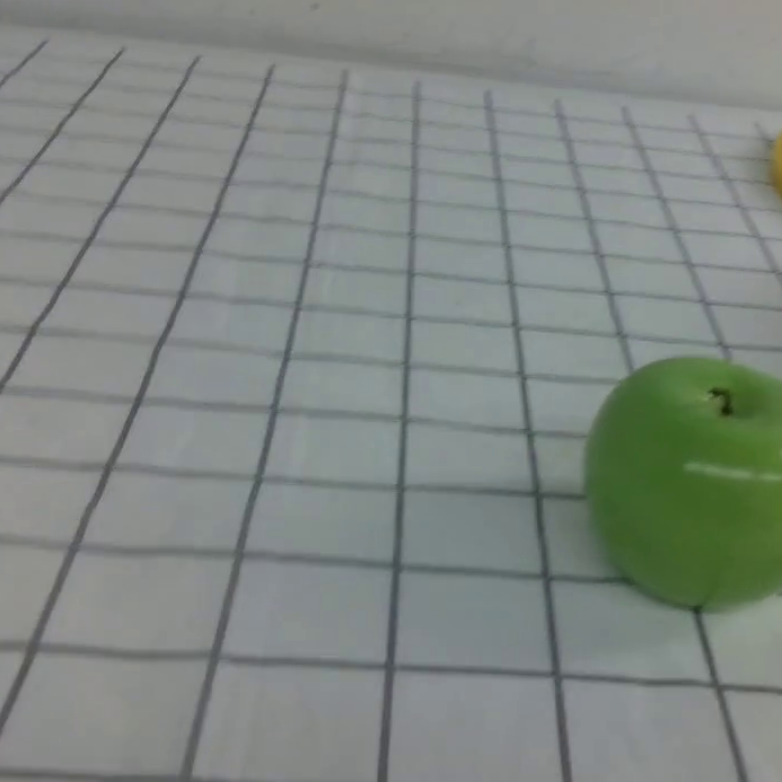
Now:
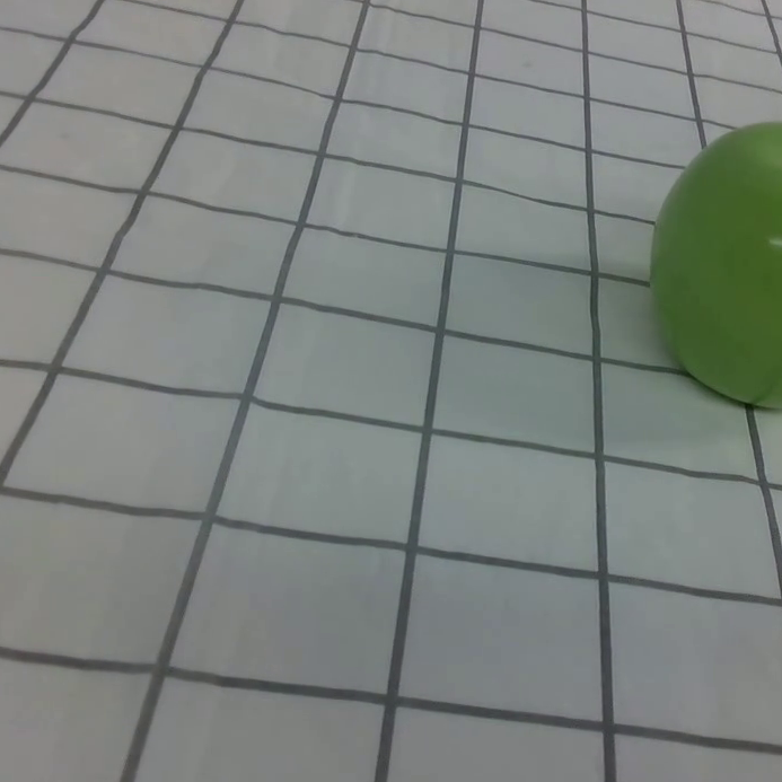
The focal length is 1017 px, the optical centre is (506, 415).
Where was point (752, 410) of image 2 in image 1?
[698, 612]
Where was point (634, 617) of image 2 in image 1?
out of view
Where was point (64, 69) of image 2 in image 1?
[28, 359]
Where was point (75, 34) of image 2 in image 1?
[36, 325]
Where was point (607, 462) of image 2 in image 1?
[565, 680]
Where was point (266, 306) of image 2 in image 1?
[230, 562]
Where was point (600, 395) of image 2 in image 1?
[553, 613]
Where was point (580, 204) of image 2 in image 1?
[519, 427]
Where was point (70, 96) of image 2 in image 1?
[37, 380]
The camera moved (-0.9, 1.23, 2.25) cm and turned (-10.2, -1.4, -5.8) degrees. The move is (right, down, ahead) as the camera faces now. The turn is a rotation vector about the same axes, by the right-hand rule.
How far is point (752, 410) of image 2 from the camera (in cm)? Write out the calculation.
Same point in image 1: (698, 612)
Lens distortion: small
Without the rotation = (698, 612) rotated by (10.2, 1.4, 5.8) degrees = (708, 449)
Shift in x = 708 - 752 = -44 px
Pixels from centre = 708 - 506 = 202 px
Depth = (focal length × move right - pixels from centre × move ahead) / shift = (1017 × (-0.9) - 202 × 2.25) / (-44) = (-915.3 - 454.5) / (-44) = -1369.8 / (-44) = 31.1 cm
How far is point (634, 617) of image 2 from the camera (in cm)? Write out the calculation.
Same point in image 1: out of view, so can't triangulate
Depth ≈ 24.8 cm
